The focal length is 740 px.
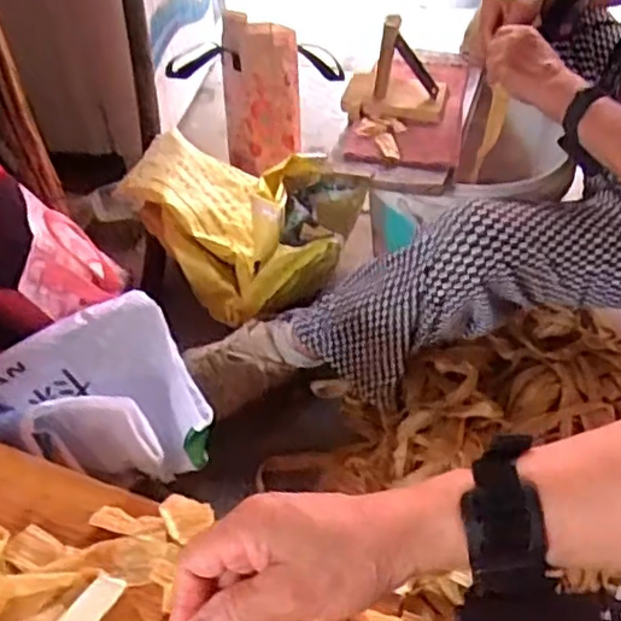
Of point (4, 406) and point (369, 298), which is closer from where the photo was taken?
point (369, 298)

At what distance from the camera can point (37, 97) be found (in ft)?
4.759

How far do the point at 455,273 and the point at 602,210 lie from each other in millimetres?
230

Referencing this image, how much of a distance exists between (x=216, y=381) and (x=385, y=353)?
0.755ft

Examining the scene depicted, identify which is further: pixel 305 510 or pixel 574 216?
pixel 574 216

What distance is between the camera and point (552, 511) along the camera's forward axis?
0.334 metres

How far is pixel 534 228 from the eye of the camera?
31.69 inches

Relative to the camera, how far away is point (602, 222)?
0.836 m

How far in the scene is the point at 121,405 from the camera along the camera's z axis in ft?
2.943

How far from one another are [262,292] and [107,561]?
687 mm

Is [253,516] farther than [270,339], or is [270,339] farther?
[270,339]

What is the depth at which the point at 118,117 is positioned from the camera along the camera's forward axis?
1373 millimetres

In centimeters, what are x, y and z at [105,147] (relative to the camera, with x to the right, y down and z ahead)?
(-36.8, -29.9, 143.8)

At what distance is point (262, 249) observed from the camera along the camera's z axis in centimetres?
106.8

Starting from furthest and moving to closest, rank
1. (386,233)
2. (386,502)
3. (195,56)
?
(195,56), (386,233), (386,502)

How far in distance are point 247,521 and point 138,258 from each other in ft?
3.451

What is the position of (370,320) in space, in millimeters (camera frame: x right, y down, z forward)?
(76, 12, 899)

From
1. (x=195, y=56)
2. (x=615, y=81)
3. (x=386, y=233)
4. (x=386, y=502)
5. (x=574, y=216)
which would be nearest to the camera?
(x=386, y=502)

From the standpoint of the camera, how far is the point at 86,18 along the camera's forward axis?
1284 mm

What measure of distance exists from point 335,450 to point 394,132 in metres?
0.445

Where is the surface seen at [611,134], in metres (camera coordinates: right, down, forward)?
(0.341, -0.200, 0.798)

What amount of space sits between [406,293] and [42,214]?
488 millimetres

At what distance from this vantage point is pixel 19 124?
115.3 cm
